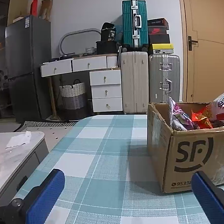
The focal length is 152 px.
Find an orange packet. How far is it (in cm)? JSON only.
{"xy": [202, 120], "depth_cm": 27.0}
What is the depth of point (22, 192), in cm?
24.3
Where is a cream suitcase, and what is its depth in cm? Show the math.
Location: (134, 80)
Endpoints: (121, 83), (148, 82)
Size in the image = sqrt((148 - 121)^2 + (83 - 82)^2) = 27 px
Physical size ≈ 36.1 cm
Depth = focal length * physical size / size in the image = 152 * 36.1 / 27 = 203.2 cm
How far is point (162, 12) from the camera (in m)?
1.95
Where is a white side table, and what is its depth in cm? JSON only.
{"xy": [16, 149], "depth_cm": 58.1}
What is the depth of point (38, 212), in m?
0.06
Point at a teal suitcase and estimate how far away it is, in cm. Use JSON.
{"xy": [134, 23], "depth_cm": 166.3}
